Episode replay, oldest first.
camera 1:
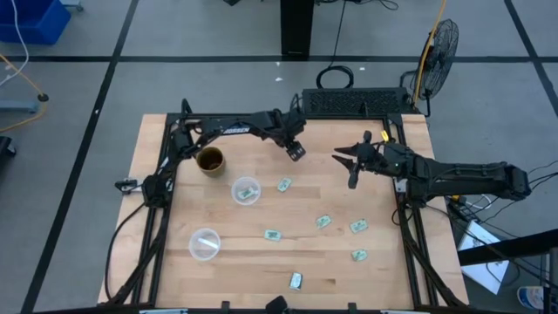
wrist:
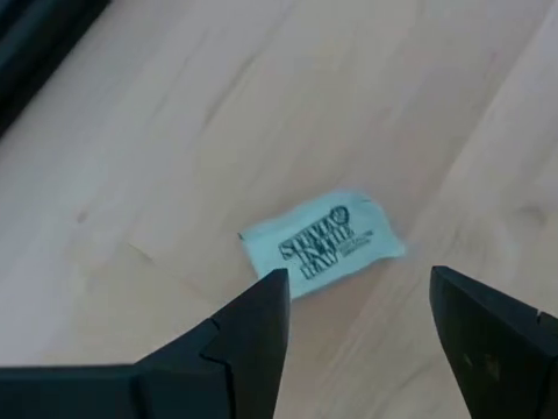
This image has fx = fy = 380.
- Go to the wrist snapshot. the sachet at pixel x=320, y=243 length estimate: 0.055 m
